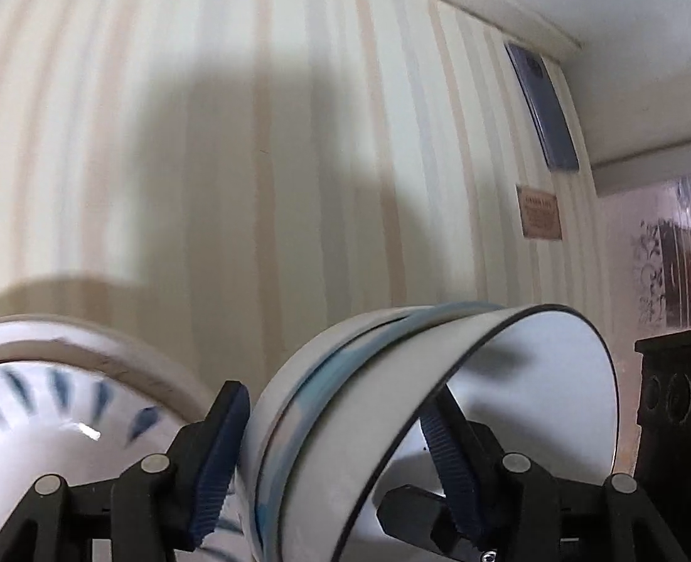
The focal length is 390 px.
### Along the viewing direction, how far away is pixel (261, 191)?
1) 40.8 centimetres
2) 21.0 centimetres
2

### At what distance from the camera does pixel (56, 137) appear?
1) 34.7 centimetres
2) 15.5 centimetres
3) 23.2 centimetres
2

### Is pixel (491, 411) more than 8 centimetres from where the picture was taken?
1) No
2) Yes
2

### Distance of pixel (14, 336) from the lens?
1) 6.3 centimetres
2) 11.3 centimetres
2

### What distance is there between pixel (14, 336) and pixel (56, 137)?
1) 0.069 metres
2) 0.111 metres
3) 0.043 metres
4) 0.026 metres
2

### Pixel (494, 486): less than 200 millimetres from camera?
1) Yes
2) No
1

